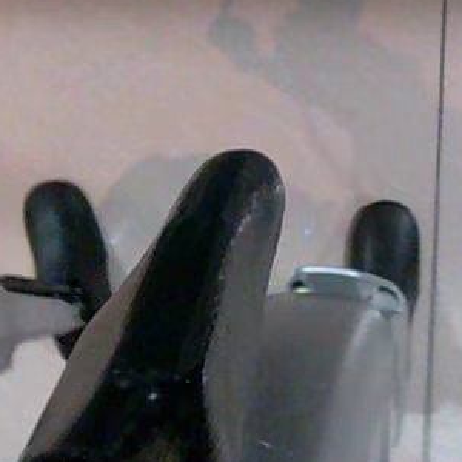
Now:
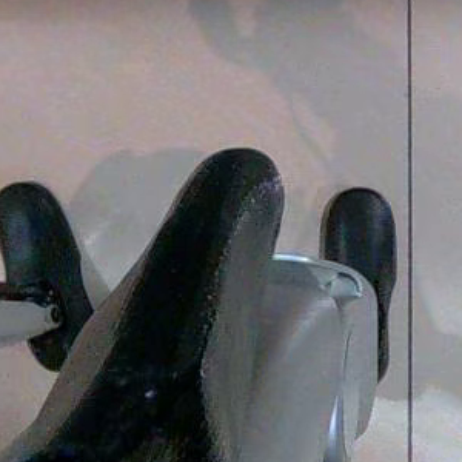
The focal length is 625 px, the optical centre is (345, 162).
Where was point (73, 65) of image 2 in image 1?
[109, 67]
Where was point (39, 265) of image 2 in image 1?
[68, 263]
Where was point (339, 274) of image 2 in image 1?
[380, 289]
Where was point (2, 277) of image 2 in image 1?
[33, 274]
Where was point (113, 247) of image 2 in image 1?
[140, 248]
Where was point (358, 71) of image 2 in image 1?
[389, 84]
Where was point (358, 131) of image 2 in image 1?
[387, 144]
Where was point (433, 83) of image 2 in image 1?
out of view
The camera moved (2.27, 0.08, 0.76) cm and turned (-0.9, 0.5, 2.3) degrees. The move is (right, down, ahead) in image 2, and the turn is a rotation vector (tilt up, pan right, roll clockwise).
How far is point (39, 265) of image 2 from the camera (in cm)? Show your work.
Same point in image 1: (68, 263)
Lens distortion: small
Corrected for the turn = (68, 263) rotated by (0.9, -0.5, -2.3) degrees = (66, 264)
Parallax in x = 66 − 39 = 27 px
Pixels from centre = 66 − 345 = -279 px
Depth = (focal length × move right − pixels from centre × move ahead) ÷ parallax = (625 × 2.27 − (-279) × 0.76) ÷ 27 = (1418.75 − (-212.04)) ÷ 27 = 1630.79 ÷ 27 = 60.4 cm
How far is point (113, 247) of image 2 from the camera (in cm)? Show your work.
Same point in image 1: (140, 248)
Lens distortion: small
Corrected for the turn = (140, 248) rotated by (0.9, -0.5, -2.3) degrees = (138, 247)
Parallax in x = 138 − 113 = 25 px
Pixels from centre = 138 − 345 = -207 px
Depth = (focal length × move right − pixels from centre × move ahead) ÷ parallax = (625 × 2.27 − (-207) × 0.76) ÷ 25 = (1418.75 − (-157.32)) ÷ 25 = 1576.07 ÷ 25 = 63.0 cm
